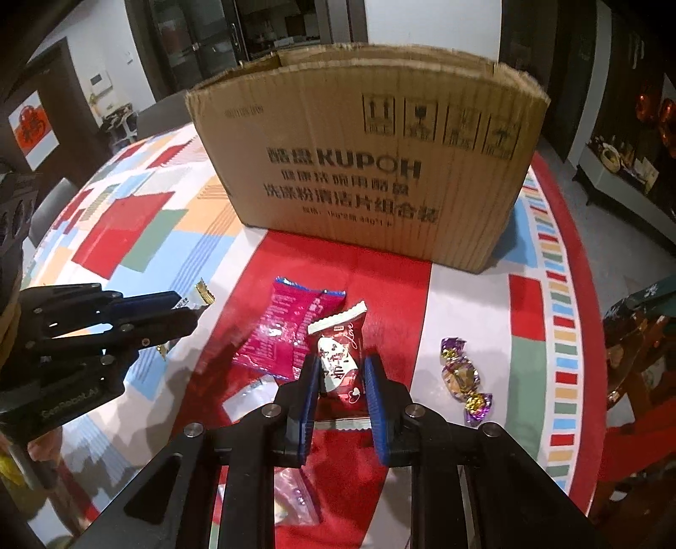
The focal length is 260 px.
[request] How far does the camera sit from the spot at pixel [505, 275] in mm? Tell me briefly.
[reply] The spot at pixel [505, 275] sits 192 mm from the camera.
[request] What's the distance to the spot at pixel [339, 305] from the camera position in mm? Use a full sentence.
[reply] Measured from the camera, the spot at pixel [339, 305] is 189 mm away.
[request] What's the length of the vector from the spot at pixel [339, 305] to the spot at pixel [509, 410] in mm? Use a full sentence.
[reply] The distance separating the spot at pixel [339, 305] and the spot at pixel [509, 410] is roughly 145 mm.
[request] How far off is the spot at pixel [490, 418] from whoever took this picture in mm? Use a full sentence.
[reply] Seen from the camera, the spot at pixel [490, 418] lies at a depth of 136 mm.
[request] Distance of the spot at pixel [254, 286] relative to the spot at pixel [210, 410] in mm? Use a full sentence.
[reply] Going straight from the spot at pixel [210, 410] to the spot at pixel [254, 286] covers 107 mm.
